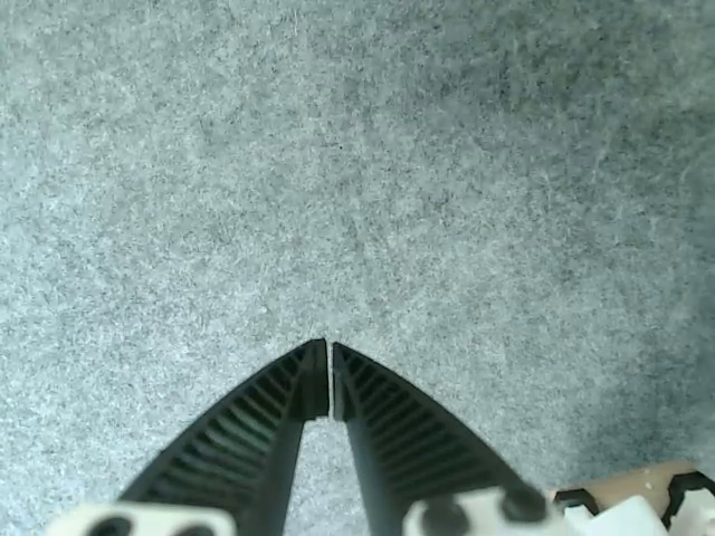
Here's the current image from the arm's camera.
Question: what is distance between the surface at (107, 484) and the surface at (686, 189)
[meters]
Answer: About 0.335 meters.

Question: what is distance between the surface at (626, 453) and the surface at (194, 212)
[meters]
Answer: About 0.239 meters.

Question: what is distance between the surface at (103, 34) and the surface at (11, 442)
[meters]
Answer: About 0.238 meters.

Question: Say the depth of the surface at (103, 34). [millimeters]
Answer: About 236 millimeters.

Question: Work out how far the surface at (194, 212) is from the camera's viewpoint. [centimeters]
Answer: About 24.9 centimeters.

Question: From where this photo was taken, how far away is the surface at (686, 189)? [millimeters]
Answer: About 214 millimeters.

